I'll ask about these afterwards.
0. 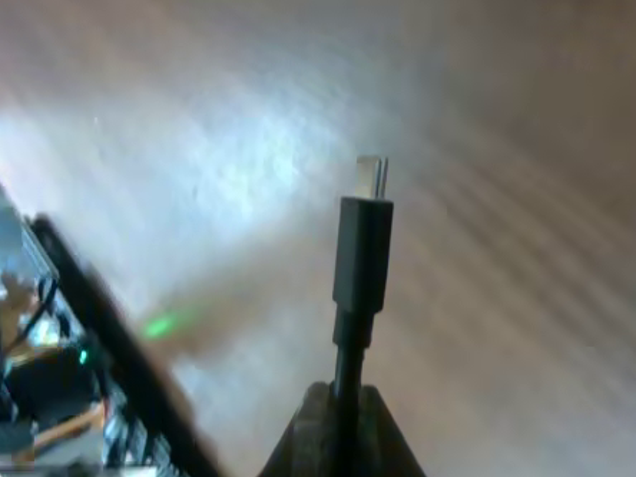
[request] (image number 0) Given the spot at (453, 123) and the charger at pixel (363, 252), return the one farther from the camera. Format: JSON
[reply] {"answer": "spot at (453, 123)"}
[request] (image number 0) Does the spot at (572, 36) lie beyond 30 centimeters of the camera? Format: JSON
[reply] {"answer": false}
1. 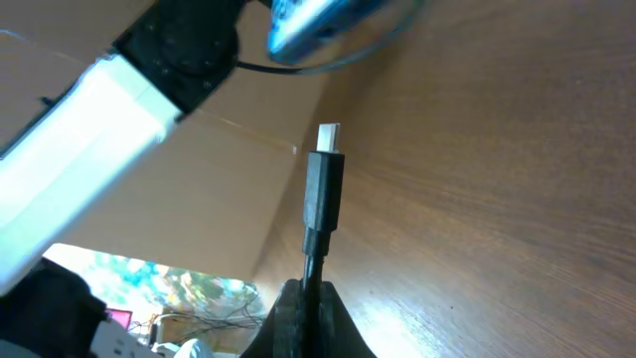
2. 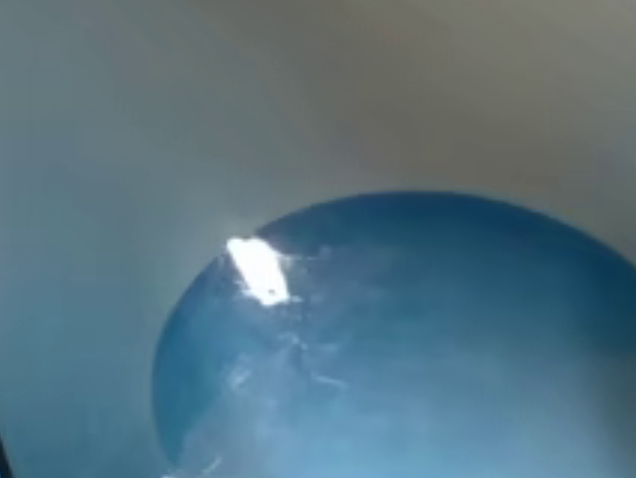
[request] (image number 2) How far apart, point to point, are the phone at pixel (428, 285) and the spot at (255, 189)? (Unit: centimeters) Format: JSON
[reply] {"answer_cm": 1.4}
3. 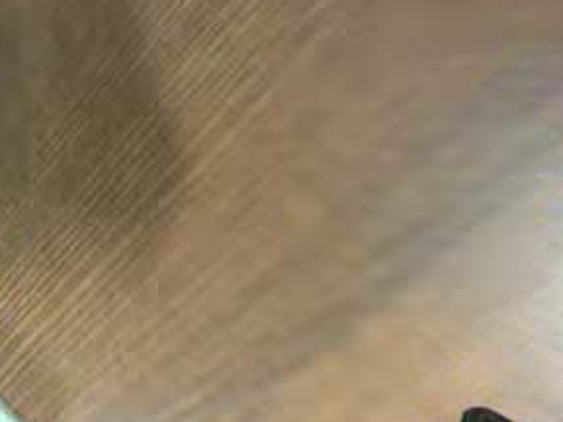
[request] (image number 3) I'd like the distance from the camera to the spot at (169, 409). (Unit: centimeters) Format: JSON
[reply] {"answer_cm": 19.9}
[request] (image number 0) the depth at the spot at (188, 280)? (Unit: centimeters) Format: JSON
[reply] {"answer_cm": 34.7}
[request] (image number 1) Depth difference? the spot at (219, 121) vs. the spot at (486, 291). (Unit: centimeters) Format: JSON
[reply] {"answer_cm": 49.9}
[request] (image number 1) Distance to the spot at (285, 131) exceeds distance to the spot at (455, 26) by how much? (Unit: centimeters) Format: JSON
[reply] {"answer_cm": 38.5}
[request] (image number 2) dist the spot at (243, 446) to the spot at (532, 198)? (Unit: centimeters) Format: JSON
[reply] {"answer_cm": 3.2}
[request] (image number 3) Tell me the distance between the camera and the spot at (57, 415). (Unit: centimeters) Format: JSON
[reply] {"answer_cm": 20.2}
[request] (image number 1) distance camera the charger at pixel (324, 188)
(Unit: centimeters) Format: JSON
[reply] {"answer_cm": 8.5}
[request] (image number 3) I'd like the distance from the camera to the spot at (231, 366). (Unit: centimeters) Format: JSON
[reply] {"answer_cm": 19.5}
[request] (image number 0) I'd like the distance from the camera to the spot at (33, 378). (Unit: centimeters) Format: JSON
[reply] {"answer_cm": 42.1}
